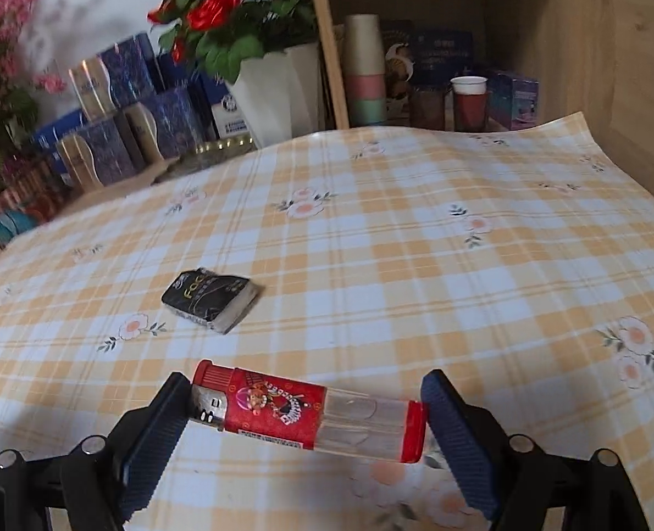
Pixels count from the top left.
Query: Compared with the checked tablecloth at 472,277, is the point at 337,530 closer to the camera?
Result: yes
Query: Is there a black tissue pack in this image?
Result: yes
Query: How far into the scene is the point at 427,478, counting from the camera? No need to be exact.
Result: approximately 14 centimeters
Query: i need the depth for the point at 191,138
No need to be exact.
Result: approximately 70 centimeters
